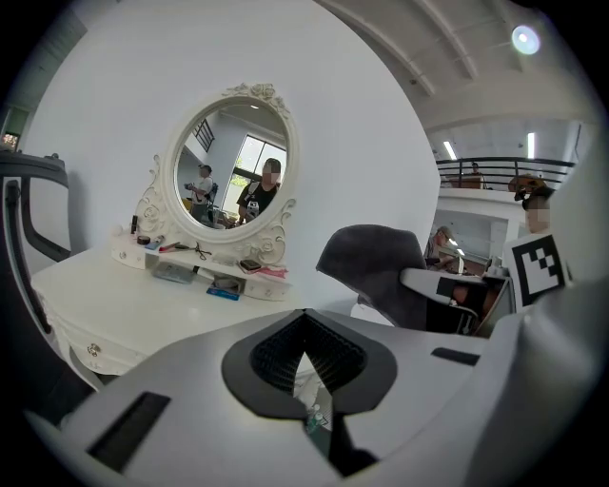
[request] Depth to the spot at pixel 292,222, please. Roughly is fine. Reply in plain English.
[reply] Relative to the camera, the spot at pixel 292,222 sits at a depth of 640 millimeters.
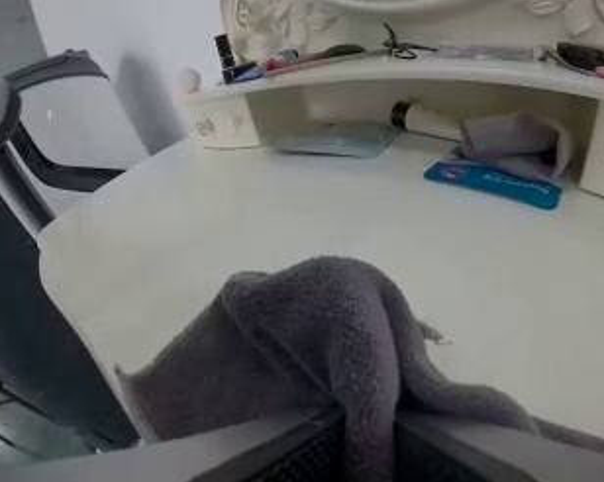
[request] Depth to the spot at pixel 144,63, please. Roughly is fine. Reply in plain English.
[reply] Relative to the camera, the spot at pixel 144,63 sits at a depth of 765 millimeters.
